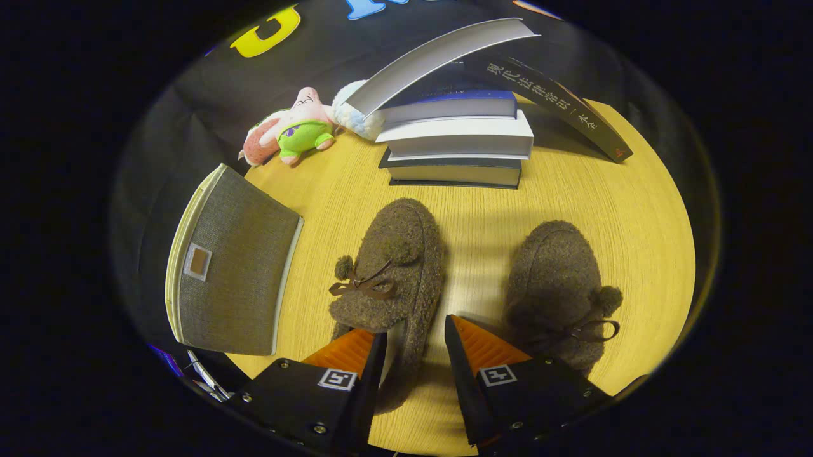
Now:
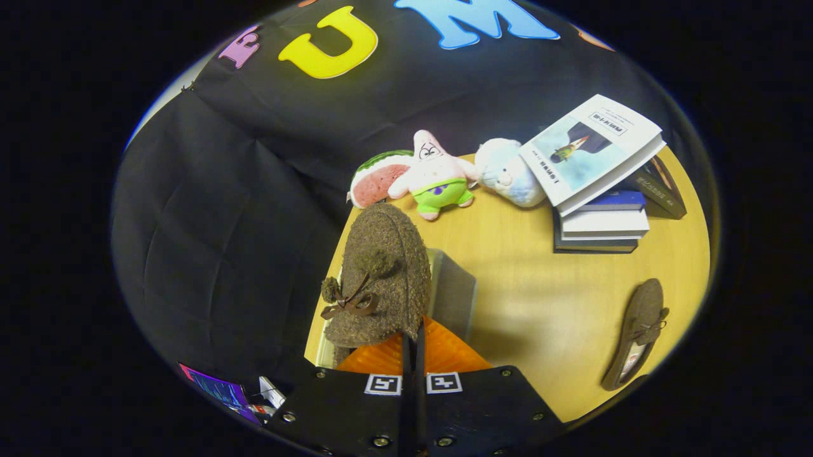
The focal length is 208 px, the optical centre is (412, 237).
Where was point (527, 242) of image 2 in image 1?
[363, 176]
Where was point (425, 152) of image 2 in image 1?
[298, 104]
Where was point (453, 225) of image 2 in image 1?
[306, 168]
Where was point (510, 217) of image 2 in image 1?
[358, 153]
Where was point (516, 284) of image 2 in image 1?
[336, 223]
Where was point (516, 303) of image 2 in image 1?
[332, 247]
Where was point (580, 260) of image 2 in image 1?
[427, 192]
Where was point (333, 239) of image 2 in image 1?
hidden
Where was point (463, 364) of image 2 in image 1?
on the gripper
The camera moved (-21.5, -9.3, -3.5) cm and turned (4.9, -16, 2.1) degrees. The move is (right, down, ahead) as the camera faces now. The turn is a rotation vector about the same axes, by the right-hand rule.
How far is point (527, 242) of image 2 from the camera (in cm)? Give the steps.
Same point in image 1: (363, 176)
Lens distortion: too large to triangulate
Depth: about 36.4 cm
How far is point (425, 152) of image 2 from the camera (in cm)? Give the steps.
Same point in image 1: (298, 104)
Lens distortion: too large to triangulate
Depth: about 49.0 cm
